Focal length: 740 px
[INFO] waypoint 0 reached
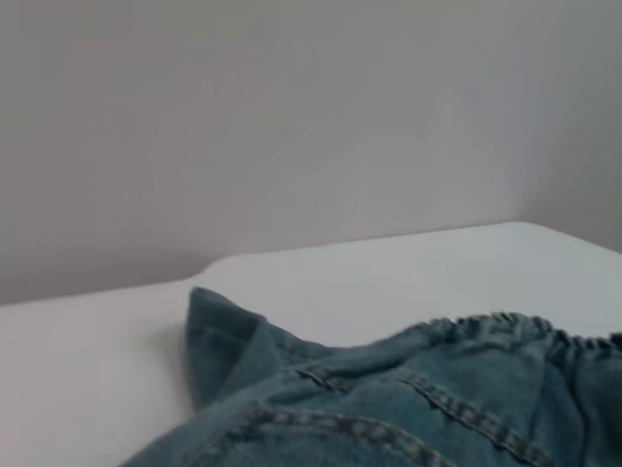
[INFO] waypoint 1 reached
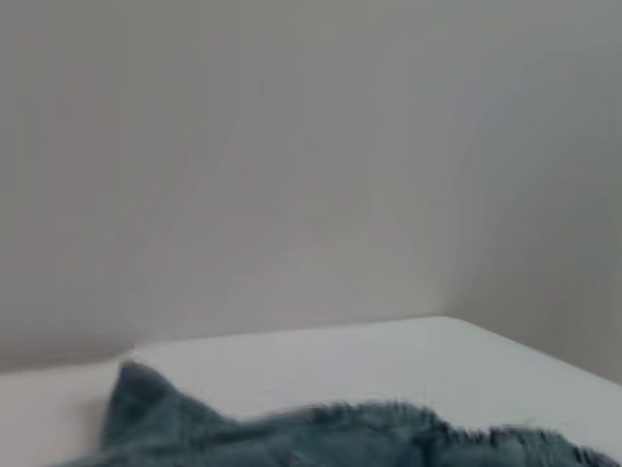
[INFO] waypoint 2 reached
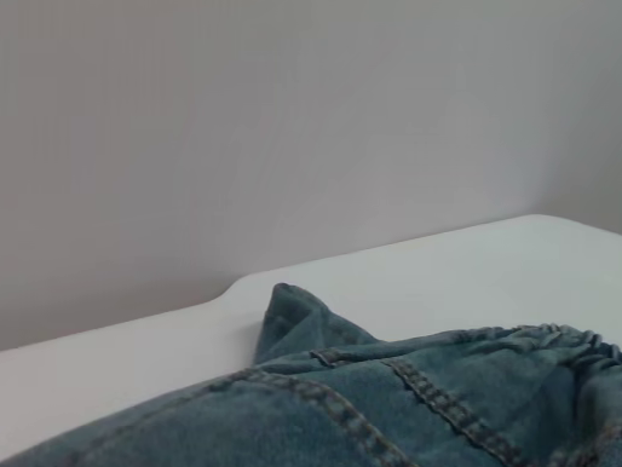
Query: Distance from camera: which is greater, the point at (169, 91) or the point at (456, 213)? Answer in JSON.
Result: {"answer": "point at (456, 213)"}
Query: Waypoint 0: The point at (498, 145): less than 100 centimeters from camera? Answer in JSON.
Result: {"answer": true}
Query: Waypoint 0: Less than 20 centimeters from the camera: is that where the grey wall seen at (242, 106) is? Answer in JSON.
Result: {"answer": false}
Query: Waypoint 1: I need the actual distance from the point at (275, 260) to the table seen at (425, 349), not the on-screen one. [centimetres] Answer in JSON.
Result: {"answer_cm": 16.1}
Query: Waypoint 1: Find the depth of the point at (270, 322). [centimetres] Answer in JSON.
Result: {"answer_cm": 59.1}
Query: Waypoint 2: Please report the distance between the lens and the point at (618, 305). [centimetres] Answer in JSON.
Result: {"answer_cm": 49.8}
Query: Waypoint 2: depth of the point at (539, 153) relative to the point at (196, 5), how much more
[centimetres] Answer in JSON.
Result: {"answer_cm": 27.8}
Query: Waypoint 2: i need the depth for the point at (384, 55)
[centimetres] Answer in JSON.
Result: {"answer_cm": 51.8}
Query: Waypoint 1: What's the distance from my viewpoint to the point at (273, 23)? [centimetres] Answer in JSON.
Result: {"answer_cm": 51.6}
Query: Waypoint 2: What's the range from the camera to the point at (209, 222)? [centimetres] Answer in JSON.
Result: {"answer_cm": 45.8}
